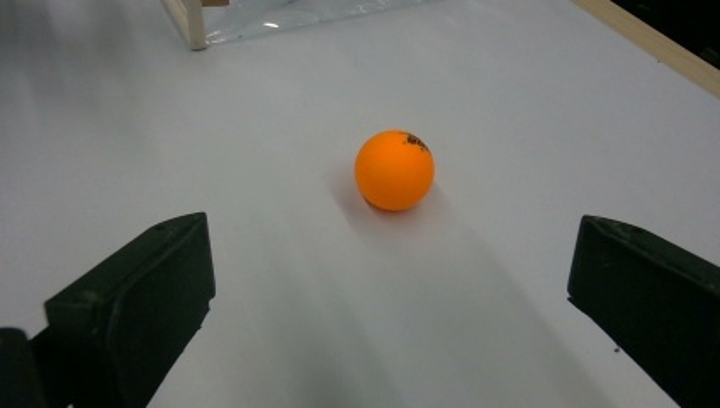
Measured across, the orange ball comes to 38 mm.
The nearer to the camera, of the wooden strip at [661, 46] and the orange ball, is the orange ball.
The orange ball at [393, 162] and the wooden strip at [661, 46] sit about 375 mm from each other.
